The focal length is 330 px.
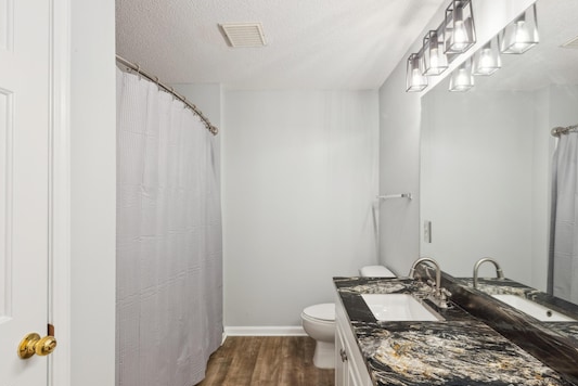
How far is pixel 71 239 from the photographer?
43.1 inches

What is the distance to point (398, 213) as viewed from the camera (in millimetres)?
2616

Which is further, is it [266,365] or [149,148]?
[266,365]

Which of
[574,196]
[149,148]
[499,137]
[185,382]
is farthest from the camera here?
[185,382]

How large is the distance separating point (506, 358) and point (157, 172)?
1.74 meters

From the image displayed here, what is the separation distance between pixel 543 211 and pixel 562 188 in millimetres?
126

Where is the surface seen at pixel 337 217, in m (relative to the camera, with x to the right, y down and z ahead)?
(0.48, 0.24, 3.26)

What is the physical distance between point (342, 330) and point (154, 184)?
1.26 metres

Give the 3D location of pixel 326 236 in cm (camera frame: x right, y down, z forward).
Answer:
(37, 43, 325)

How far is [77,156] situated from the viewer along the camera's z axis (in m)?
1.14

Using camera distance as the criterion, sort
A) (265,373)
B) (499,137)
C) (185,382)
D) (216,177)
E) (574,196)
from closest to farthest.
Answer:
(574,196)
(499,137)
(185,382)
(265,373)
(216,177)

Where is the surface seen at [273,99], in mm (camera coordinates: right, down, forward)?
(-146, -911, 3298)

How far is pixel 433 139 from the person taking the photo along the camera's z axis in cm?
195

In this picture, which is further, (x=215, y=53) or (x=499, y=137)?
(x=215, y=53)

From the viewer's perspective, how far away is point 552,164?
1114 mm

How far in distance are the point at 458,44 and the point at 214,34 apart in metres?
1.50

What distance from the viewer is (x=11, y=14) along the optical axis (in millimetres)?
934

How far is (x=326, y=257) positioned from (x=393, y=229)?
0.77 meters

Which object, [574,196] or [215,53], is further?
[215,53]

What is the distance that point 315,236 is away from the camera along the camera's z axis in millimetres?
3256

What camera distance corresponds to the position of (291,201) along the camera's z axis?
10.7 feet

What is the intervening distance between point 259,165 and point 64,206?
229 cm

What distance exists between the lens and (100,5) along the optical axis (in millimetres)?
1284
